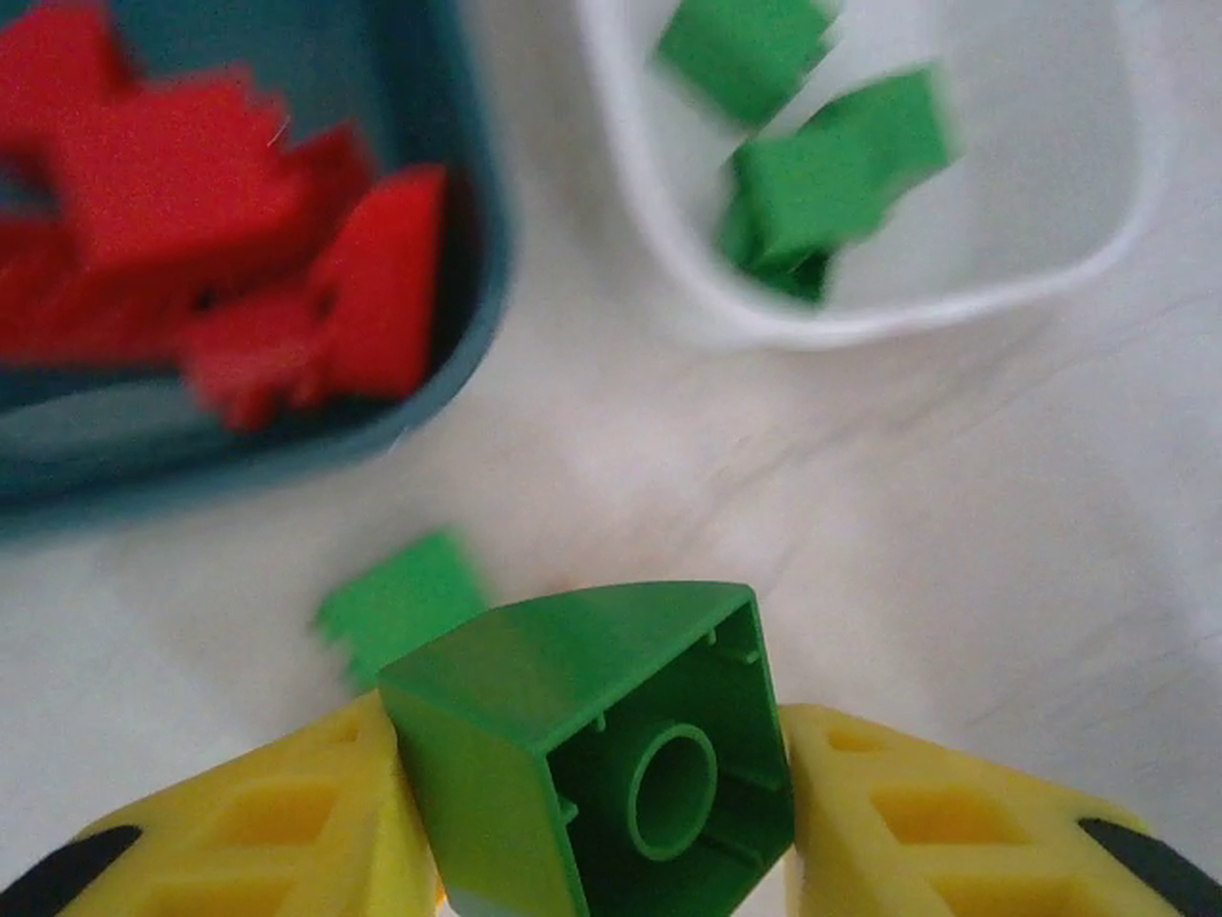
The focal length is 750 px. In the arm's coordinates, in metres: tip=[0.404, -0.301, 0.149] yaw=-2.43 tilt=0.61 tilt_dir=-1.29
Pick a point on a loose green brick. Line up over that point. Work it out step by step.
Loose green brick: pixel (403, 602)
Going straight down, the gripper lands at: (606, 744)
Gap right in the picture ≈ -0.022 m
Gap up in the picture ≈ 0.008 m
Picture right, in the arm's axes = (cos(yaw), sin(yaw)) = (cos(-2.43), sin(-2.43)) = (-0.757, -0.653)
Picture up, in the arm's axes = (-sin(yaw), cos(yaw)) = (0.653, -0.757)
Move = gap right * picture right + gap up * picture up = -0.022 * (-0.757, -0.653) + 0.008 * (0.653, -0.757) = (0.022, 0.008) m
Target = tip + move = (0.404, -0.301) + (0.022, 0.008) = (0.426, -0.293) m
Distance to move = sqrt(0.022^2 + 0.008^2) = 0.023 m
Lined up already (within 0.02 m)? 0.023 >= 0.02, so no
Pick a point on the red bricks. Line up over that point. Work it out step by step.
Red bricks: pixel (193, 213)
Going straight down, the gripper lands at: (606, 744)
Gap right in the picture ≈ -0.066 m
Gap up in the picture ≈ 0.091 m
Picture right, in the arm's axes = (cos(yaw), sin(yaw)) = (cos(-2.43), sin(-2.43)) = (-0.757, -0.653)
Picture up, in the arm's axes = (-sin(yaw), cos(yaw)) = (0.653, -0.757)
Move = gap right * picture right + gap up * picture up = -0.066 * (-0.757, -0.653) + 0.091 * (0.653, -0.757) = (0.109, -0.026) m
Target = tip + move = (0.404, -0.301) + (0.109, -0.026) = (0.513, -0.327) m
Distance to move = sqrt(0.109^2 + (-0.026)^2) = 0.112 m
Lined up already (within 0.02 m)? 0.112 >= 0.02, so no
